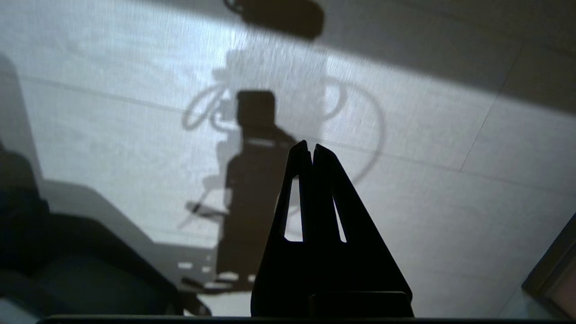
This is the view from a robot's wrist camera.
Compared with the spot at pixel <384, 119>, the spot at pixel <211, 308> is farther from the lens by 4 in.
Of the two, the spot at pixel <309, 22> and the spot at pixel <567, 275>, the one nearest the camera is the spot at pixel <309, 22>.
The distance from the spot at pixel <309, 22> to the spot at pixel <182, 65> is 7 in.
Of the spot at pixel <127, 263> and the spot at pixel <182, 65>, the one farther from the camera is the spot at pixel <127, 263>.
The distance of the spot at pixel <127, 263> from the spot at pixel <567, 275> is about 30 in.
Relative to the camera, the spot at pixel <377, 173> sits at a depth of 18 in.
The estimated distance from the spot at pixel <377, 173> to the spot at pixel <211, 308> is 15 in.
